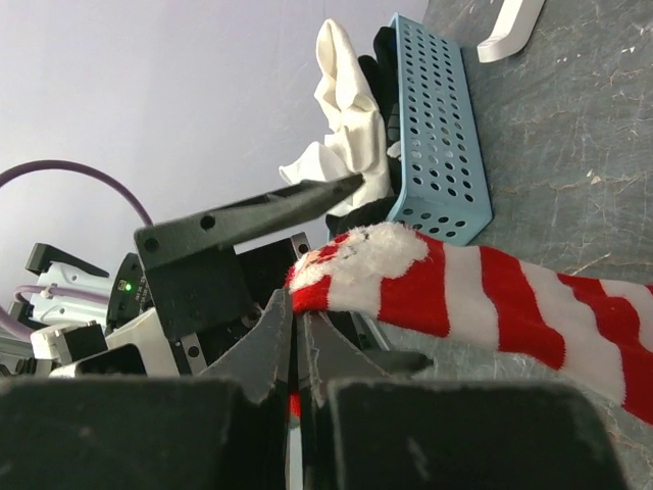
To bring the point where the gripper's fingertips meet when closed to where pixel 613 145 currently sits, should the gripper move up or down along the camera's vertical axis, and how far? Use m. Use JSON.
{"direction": "up", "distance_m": 0.075}

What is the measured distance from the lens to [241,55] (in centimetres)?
72.9

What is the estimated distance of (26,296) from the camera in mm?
460

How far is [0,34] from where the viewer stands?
66.3cm

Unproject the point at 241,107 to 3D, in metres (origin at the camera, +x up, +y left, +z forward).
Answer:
(0.236, 0.147, 0.750)

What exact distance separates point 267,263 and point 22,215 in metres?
0.679

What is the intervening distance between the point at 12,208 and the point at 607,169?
2.754ft

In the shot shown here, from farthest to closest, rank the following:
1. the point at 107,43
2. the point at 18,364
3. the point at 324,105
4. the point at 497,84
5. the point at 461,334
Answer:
1. the point at 18,364
2. the point at 107,43
3. the point at 324,105
4. the point at 497,84
5. the point at 461,334

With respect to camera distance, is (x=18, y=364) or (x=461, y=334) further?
(x=18, y=364)

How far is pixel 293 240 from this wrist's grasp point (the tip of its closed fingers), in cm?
11.9

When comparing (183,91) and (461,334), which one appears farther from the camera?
(183,91)

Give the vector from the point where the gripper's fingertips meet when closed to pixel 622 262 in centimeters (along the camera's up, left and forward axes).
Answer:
(0.8, -16.4, 8.8)

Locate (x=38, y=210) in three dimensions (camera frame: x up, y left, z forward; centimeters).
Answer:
(5.9, 49.9, 73.0)

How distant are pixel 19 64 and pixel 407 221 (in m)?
0.699

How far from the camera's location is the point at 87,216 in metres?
0.745

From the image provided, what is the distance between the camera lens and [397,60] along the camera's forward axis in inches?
17.35

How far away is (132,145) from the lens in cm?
73.7

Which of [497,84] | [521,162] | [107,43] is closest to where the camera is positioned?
[521,162]

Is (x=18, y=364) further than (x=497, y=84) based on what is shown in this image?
Yes

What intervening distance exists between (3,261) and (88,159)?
24.1 cm

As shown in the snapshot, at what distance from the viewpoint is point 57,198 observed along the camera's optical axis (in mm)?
730

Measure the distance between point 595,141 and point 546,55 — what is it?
0.110 m

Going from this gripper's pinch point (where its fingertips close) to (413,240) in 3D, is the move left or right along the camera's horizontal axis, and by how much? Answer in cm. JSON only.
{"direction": "right", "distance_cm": 3.9}

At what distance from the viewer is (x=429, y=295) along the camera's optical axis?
0.441 feet

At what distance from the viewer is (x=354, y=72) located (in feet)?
1.354

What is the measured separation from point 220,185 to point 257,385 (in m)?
0.739

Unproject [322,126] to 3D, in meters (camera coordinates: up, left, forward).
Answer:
(0.210, 0.007, 0.779)
